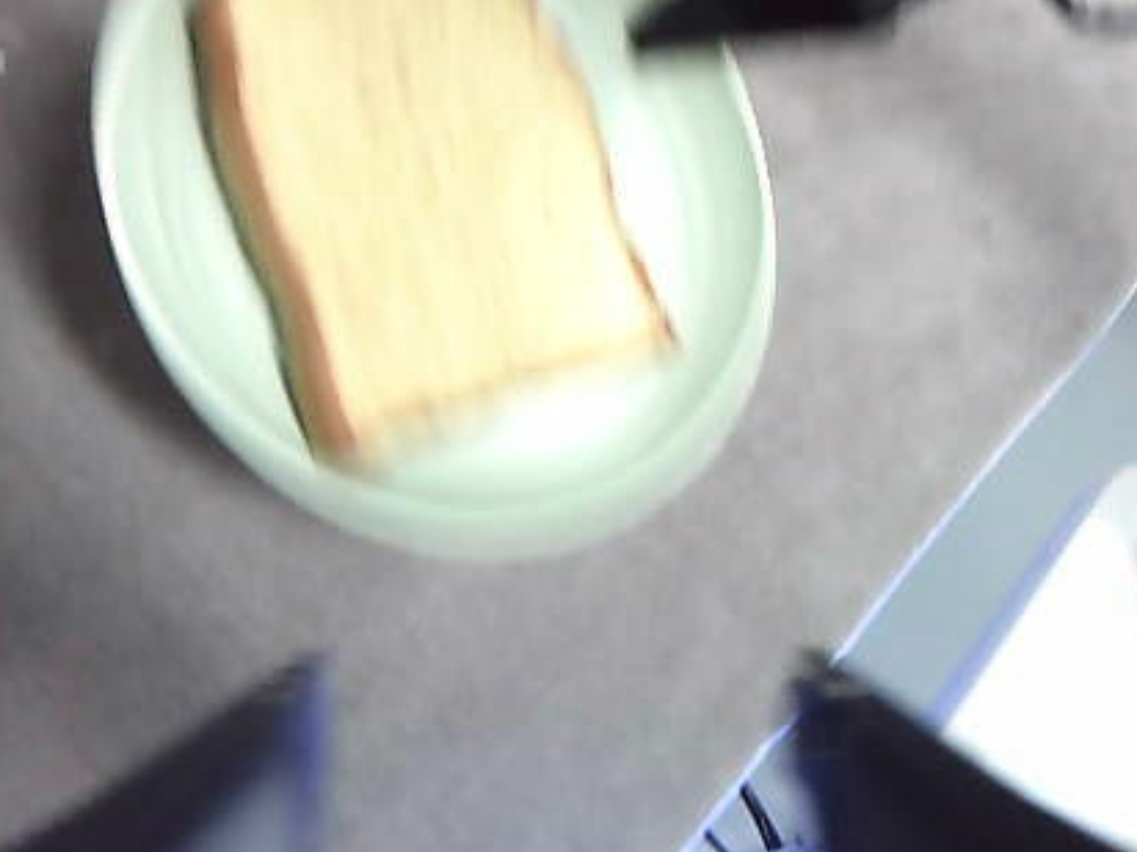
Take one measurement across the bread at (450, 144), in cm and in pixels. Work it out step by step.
Actual size ~ 12.4 cm
Edges: (238, 219), (587, 96)
Apparent size = sqrt((587 - 238)**2 + (219 - 96)**2) = 370 px
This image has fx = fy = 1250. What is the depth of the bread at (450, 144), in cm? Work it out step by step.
Depth = focal length * actual size / apparent size = 1250 * 12.4 / 370 = 41.9 cm
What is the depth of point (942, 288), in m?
0.543
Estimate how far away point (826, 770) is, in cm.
11.4
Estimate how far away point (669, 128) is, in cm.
45.2
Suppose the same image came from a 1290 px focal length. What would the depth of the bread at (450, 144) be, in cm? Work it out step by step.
Depth = focal length * actual size / apparent size = 1290 * 12.4 / 370 = 43.2 cm
